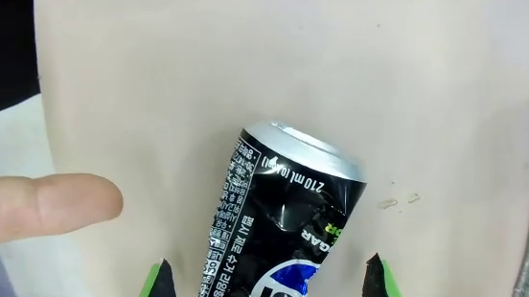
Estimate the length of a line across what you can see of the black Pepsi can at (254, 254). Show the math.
True span ≈ 4.1 cm
Edge pixels: (209, 235), (310, 278)
Span in pixels = √((310 - 209)² + (278 - 235)²) = 110 px
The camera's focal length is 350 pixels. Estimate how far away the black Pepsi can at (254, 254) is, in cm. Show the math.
Distance from the camera = focal length × true span / span in pixels = 350 × 4.1 / 110 = 13.0 cm
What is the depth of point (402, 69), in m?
0.144
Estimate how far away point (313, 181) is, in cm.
11.1
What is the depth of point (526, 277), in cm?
16.4
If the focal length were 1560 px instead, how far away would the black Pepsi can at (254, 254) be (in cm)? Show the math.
Distance from the camera = focal length × true span / span in pixels = 1560 × 4.1 / 110 = 58.1 cm
